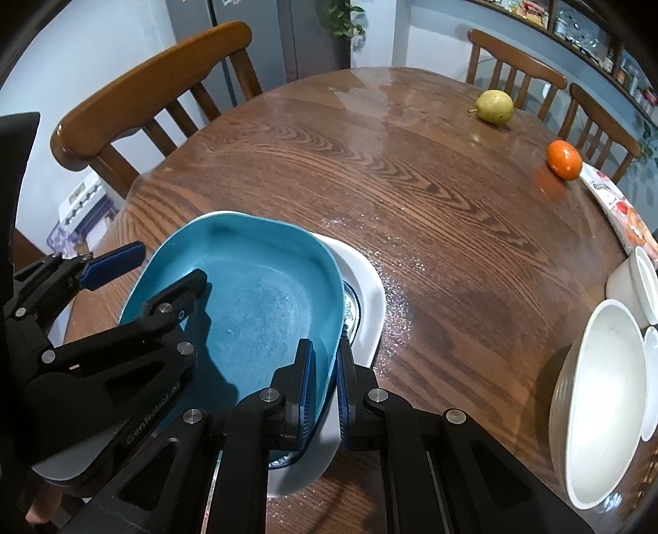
Which is farther away in this picture, pixel <283, 338> or pixel <235, 146>?
=> pixel <235, 146>
Pick the nearer of pixel <434, 328> and pixel <513, 179>.
=> pixel <434, 328>
Estimate the true distance between pixel <299, 218> and pixel <522, 185>. Use inches. No need to be exact.
=> 10
How far from the camera would you say pixel <246, 124> is in inches? No need to be exact.
=> 10
Compute the norm of the vector from pixel <434, 328> to pixel <283, 338>. Use inches. No need to be exact.
=> 4
Estimate the camera's range to pixel <522, 185>. Use inches. No need to be exact.
=> 8
Find the depth of pixel <299, 218>. Use inches. No need to be exact.
=> 7
Please estimate how far pixel <246, 124> lies from pixel <235, 146>. Use inches. No need to be exact.
=> 2
